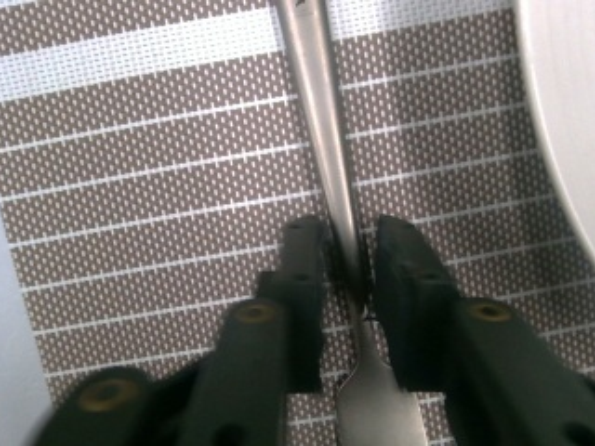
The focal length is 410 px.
Prompt: What distance is the spot at pixel (395, 177) from the camera at in centimetres?
Response: around 11.0 centimeters

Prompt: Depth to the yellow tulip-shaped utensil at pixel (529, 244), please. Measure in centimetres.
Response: not in frame

Prompt: Give a pixel on the striped placemat, and its distance along the optical axis in centimetres.
Response: (142, 186), 11.1 centimeters

Prompt: What is the depth value of the metal utensil at pixel (333, 140) in centimetres?
Response: around 10.3 centimeters

